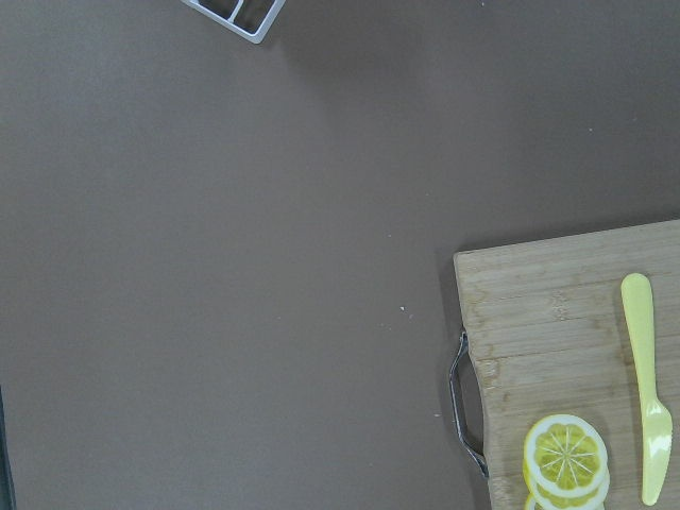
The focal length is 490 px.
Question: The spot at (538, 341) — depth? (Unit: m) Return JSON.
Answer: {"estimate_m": 0.38}

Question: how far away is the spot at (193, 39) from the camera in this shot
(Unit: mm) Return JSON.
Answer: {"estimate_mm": 415}

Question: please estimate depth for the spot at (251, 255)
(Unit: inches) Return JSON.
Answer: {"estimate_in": 16}

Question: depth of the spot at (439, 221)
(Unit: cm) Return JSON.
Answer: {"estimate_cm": 40}

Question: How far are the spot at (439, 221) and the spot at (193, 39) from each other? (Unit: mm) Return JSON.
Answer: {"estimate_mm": 255}

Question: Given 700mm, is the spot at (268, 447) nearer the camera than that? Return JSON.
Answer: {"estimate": true}

